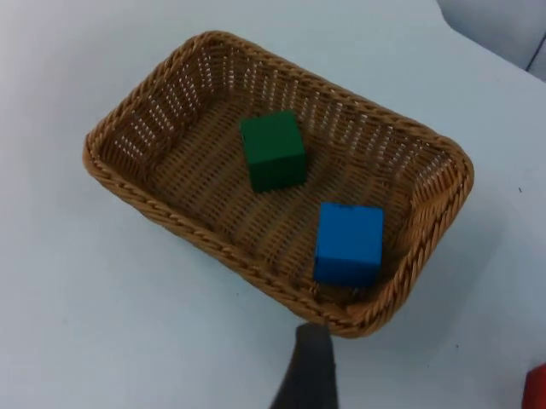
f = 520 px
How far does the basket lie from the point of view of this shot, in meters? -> 0.503 metres
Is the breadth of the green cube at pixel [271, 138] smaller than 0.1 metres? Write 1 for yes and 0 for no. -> 1
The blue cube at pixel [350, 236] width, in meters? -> 0.049 metres
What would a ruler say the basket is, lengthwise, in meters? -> 0.292 metres
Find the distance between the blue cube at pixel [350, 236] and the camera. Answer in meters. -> 0.398 metres
